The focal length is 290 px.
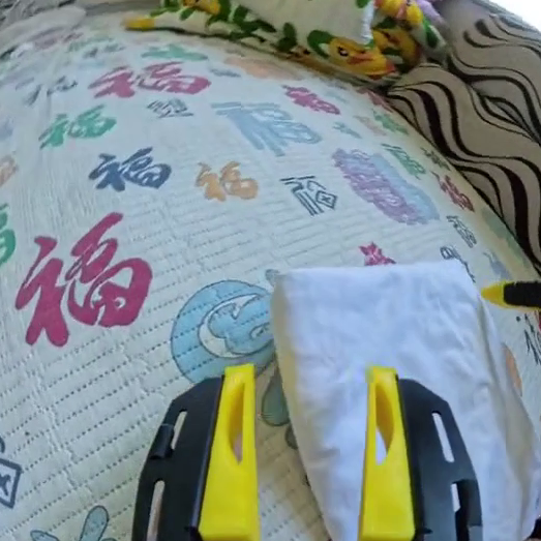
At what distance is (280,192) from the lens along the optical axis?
1.058 feet

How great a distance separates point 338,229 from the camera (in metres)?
0.315

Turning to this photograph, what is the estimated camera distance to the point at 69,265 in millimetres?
209

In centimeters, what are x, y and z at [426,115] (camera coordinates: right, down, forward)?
(39.4, -45.3, 68.8)

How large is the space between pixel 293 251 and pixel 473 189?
61.7 cm

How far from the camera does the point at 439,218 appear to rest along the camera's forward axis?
1.411 ft

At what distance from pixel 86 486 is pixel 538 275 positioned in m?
0.845

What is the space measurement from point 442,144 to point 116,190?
0.757 m

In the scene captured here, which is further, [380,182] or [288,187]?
[380,182]

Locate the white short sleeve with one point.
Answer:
[406, 350]

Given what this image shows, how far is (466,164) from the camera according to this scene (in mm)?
631

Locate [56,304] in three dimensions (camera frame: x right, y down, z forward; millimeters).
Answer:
(-160, 13, 187)

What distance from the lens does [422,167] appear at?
553mm

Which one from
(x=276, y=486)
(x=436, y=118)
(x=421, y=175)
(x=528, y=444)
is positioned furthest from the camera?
(x=436, y=118)

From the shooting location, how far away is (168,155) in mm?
314

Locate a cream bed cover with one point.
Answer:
(69, 163)

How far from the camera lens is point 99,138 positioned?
31.3cm

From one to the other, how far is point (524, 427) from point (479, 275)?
9.38 inches

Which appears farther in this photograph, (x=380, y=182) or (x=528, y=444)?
(x=380, y=182)
